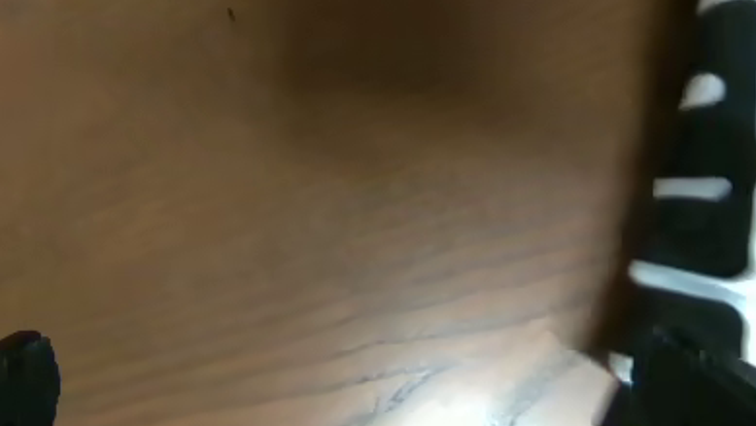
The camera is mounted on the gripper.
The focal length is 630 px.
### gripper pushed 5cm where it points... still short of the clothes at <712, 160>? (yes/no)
yes

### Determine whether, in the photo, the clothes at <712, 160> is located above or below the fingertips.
In the photo, the clothes at <712, 160> is above the fingertips.

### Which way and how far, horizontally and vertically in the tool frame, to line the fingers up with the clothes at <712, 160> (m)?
It's 0.116m to the right and 0.020m down in the gripper's frame.

